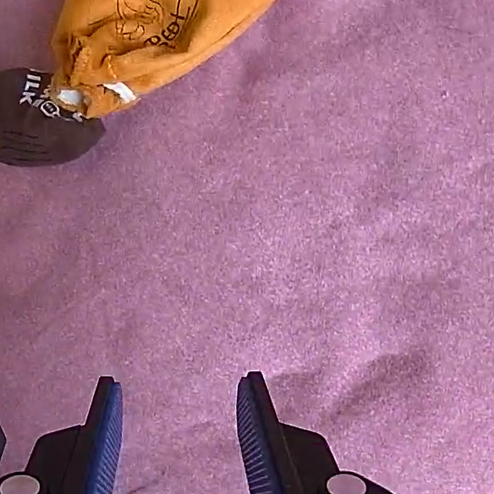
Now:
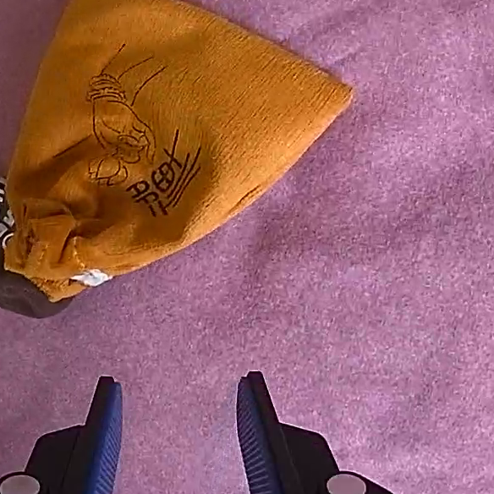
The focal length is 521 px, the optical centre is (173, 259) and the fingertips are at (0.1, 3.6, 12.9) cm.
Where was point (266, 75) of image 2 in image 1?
out of view
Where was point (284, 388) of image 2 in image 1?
[279, 180]
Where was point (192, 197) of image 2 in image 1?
[195, 25]
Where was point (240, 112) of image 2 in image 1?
out of view
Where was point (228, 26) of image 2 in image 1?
out of view
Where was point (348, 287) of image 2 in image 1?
[317, 90]
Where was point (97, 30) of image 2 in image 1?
out of view
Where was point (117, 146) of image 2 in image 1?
[135, 16]
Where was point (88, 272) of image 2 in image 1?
[119, 83]
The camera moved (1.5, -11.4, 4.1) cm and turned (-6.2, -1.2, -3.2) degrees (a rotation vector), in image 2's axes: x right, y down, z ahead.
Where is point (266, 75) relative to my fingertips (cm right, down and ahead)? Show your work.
In image 1: out of view, so can't triangulate
Depth ≈ 17.4 cm
Right of the camera ≈ 3.3 cm
Down from the camera ≈ -6.5 cm
From the fingertips = (right, down, depth) - fingertips = (3.3, -6.5, 17.4) - (0.1, 3.6, 12.9) = (3.2, -10.1, 4.5) cm
Between the fingers? no
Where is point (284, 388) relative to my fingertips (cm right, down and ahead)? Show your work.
In image 1: (279, 180)
Lens distortion: small
Corrected for the turn = (279, 180) rotated by (6.2, 1.2, 3.2) degrees = (299, 127)
Disparity in y = 127 - 388 = -261 px
Pixels from centre = 127 - 259 = -132 px
Depth = (focal length * move down - pixels from centre * move ahead) / disparity = (521 * (-11.4) - (-132) * 4.1) / (-261) = (-5939.4 - (-541.2)) / (-261) = -5398.2 / (-261) = 20.7 cm
Right of the camera ≈ 4.6 cm
Down from the camera ≈ 5.3 cm
From the fingertips = (right, down, depth) - fingertips = (4.6, 5.3, 20.7) - (0.1, 3.6, 12.9) = (4.5, 1.7, 7.8) cm
Between the fingers? no
